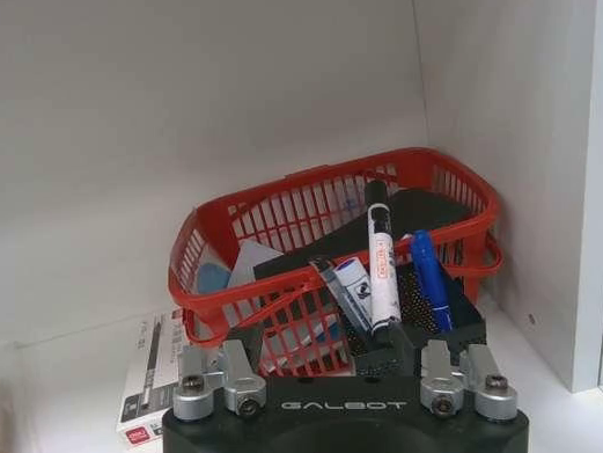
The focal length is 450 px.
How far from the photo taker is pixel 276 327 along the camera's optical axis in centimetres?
32.4

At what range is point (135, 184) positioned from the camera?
449mm

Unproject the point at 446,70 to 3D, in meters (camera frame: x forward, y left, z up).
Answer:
(0.372, -0.119, 0.129)

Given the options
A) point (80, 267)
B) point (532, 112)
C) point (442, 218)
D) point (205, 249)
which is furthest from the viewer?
point (80, 267)

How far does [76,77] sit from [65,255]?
7.29 inches

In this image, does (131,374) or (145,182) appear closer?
(131,374)

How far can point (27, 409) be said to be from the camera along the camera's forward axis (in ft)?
1.348

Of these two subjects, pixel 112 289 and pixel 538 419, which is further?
pixel 112 289

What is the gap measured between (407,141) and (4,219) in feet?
1.354

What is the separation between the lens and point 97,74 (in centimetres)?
40.1

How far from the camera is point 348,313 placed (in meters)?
0.270

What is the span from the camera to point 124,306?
1.667 feet

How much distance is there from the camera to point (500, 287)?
377 millimetres

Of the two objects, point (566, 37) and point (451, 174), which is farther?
point (451, 174)

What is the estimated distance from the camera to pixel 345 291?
271 mm

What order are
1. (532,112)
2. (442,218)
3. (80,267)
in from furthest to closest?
(80,267), (442,218), (532,112)

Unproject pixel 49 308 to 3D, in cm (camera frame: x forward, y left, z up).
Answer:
(49.9, 27.9, -9.1)

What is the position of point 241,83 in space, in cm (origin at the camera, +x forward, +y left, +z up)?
(41.9, 5.5, 13.1)

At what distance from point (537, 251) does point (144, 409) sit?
1.028 ft

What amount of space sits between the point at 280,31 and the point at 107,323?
1.202 ft

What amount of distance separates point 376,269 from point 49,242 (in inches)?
14.31

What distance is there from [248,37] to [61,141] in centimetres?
19.8

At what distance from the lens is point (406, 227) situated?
0.372 m
